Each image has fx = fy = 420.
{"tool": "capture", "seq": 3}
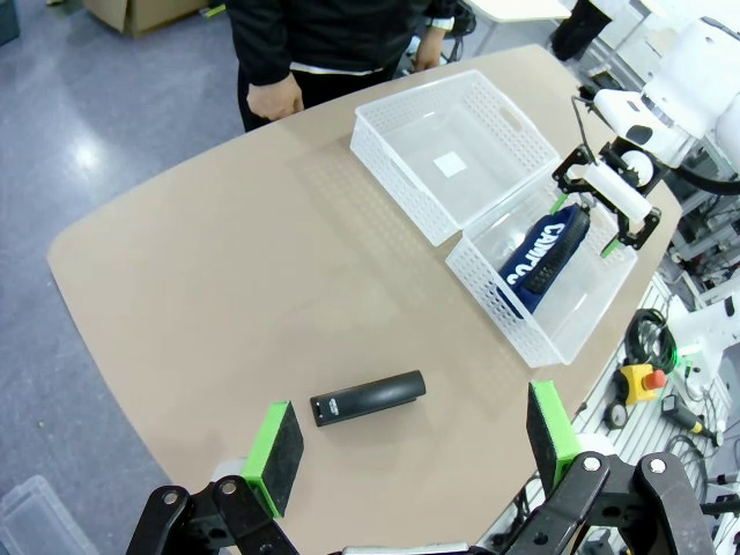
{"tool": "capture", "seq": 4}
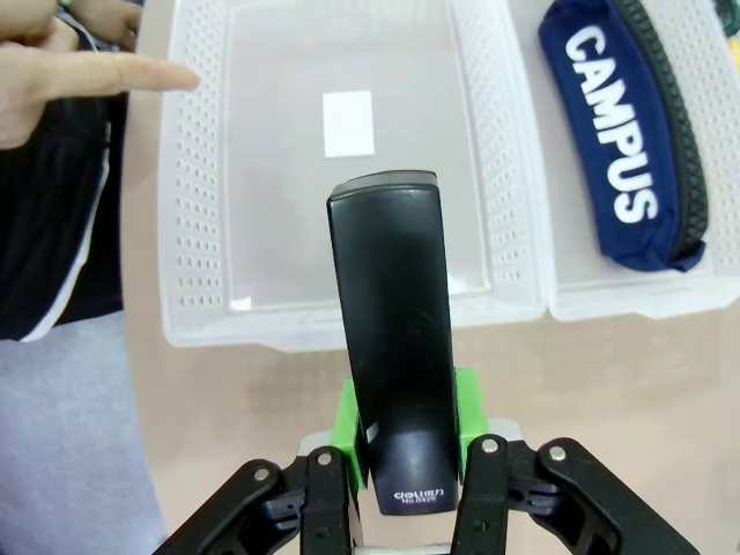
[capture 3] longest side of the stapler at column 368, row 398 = 11.9 centimeters
